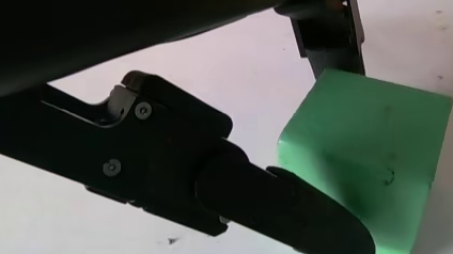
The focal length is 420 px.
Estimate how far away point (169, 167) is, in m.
0.09
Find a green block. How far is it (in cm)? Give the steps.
Position in the image: (362, 138)
Edge pixels: (279, 141), (431, 183)
Size in the image = sqrt((431 - 279)^2 + (183 - 141)^2) = 158 px
Real size ≈ 4.9 cm
Depth = focal length * real size / size in the image = 420 * 4.9 / 158 = 13.0 cm
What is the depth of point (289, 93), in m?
0.24
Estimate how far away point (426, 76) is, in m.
0.24
